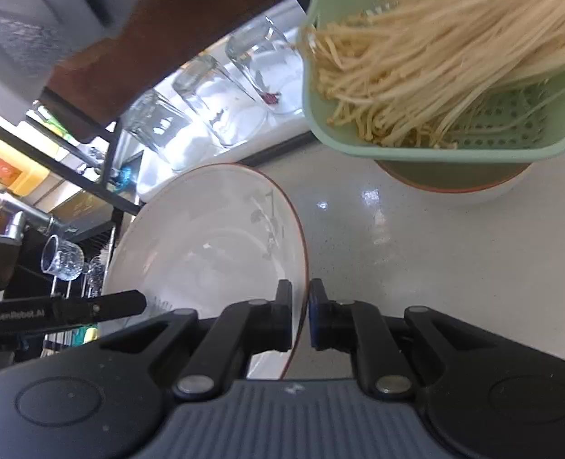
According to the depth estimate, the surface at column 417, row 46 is 12 cm from the camera.
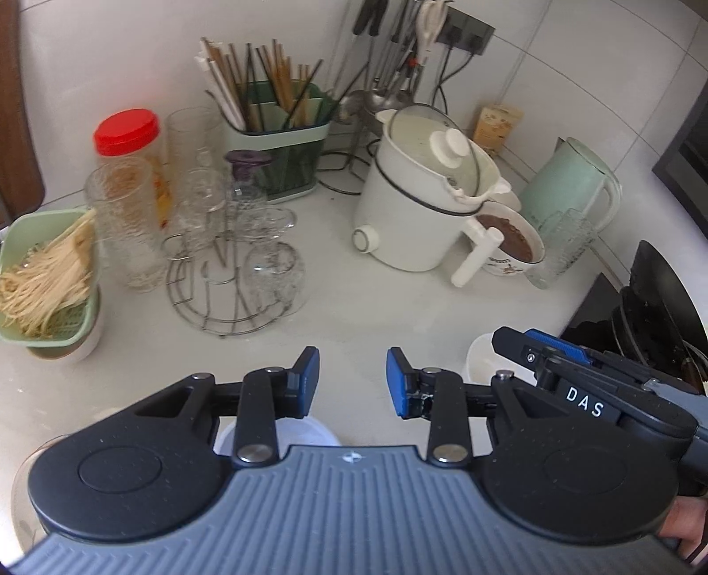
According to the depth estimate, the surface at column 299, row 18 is 38 cm from the camera.
